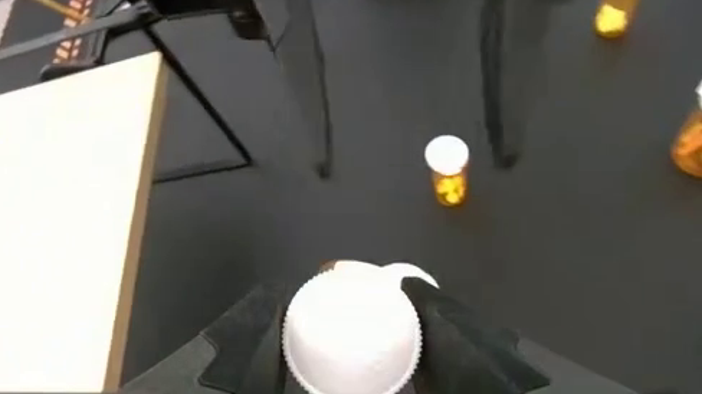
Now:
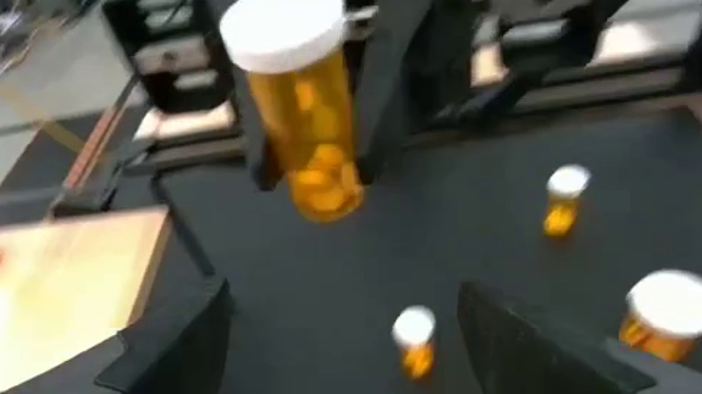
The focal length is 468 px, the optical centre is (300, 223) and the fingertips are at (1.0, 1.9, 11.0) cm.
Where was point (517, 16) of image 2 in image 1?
out of view
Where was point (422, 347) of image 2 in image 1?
[457, 172]
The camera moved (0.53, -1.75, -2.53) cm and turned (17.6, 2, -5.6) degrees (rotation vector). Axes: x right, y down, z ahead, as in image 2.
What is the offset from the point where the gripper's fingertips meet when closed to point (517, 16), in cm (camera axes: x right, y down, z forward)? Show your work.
Same point in image 1: out of view, so can't triangulate
Depth: about 15.8 cm
Right of the camera = (x - centre x) * depth / focal length = (517 - 300) * 15.8 / 468 = 7.3 cm
Down from the camera = (y - centre y) * depth / focal length = (16 - 223) * 15.8 / 468 = -7.0 cm
From the fingertips = (right, down, depth) - fingertips = (7.3, -7.0, 15.8) - (1.0, 1.9, 11.0) = (6.3, -8.9, 4.8) cm
If I closed now, would that point be between the fingertips? no
